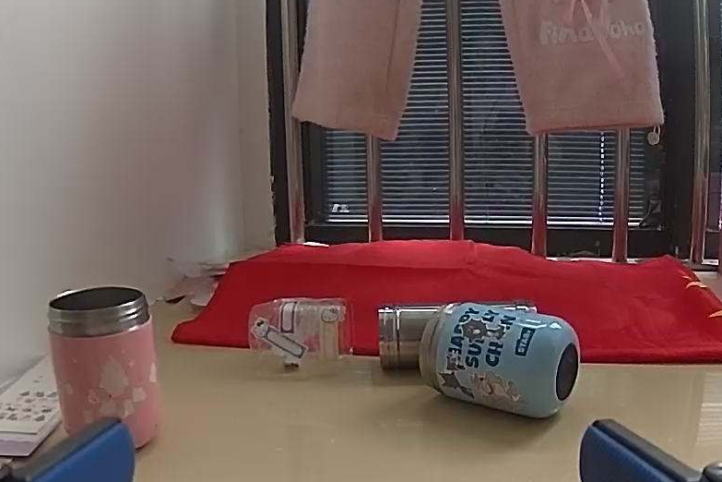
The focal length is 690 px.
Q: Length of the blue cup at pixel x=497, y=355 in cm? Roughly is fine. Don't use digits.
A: Thirteen centimetres
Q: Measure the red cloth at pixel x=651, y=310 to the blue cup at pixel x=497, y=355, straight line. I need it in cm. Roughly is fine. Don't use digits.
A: Thirty-five centimetres
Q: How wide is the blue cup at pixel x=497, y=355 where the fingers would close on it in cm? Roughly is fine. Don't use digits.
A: Eight centimetres
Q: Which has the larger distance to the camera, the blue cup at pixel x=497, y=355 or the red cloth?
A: The red cloth
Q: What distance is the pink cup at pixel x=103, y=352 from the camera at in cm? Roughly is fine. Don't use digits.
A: Forty-six centimetres
